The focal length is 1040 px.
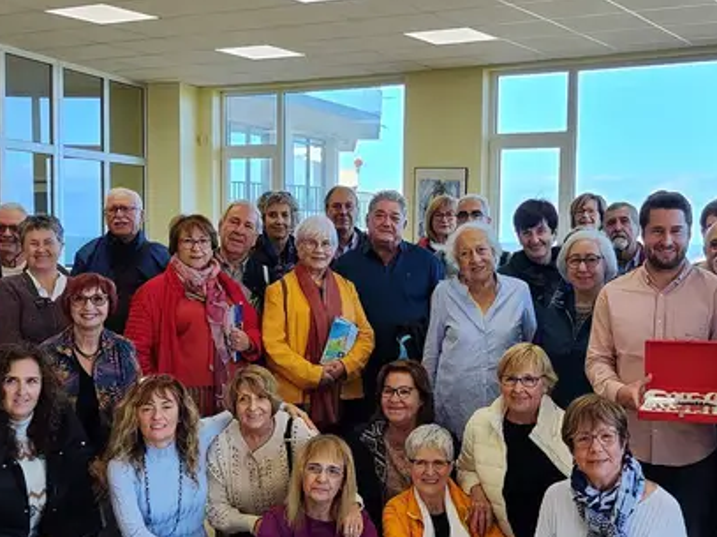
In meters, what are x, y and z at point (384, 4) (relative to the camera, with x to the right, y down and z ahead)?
(0.21, -2.03, 8.18)

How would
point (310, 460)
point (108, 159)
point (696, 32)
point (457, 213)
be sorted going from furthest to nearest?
point (108, 159)
point (696, 32)
point (457, 213)
point (310, 460)

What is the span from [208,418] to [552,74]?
7.65 meters

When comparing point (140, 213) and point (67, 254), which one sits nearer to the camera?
point (140, 213)

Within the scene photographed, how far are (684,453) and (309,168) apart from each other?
971 centimetres

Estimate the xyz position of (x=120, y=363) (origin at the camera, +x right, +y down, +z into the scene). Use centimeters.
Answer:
(-92, 38, 411)

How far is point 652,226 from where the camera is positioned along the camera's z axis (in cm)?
341

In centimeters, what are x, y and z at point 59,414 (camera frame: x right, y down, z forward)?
(-104, 51, 369)

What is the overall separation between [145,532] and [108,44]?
7439 mm

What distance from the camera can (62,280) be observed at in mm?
4669

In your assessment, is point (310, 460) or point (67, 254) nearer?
point (310, 460)

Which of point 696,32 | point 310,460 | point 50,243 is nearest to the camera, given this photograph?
point 310,460

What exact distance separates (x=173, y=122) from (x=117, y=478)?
372 inches

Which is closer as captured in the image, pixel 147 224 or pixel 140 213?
pixel 140 213

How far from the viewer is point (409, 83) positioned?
11410 mm

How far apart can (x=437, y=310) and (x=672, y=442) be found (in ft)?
3.47

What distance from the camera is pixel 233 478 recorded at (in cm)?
384

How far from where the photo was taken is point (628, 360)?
11.3 feet

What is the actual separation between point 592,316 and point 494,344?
0.39 m

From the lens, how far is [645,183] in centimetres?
1053

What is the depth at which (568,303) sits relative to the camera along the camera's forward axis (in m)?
3.93

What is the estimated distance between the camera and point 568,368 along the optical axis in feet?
12.5

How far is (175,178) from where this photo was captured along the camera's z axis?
500 inches
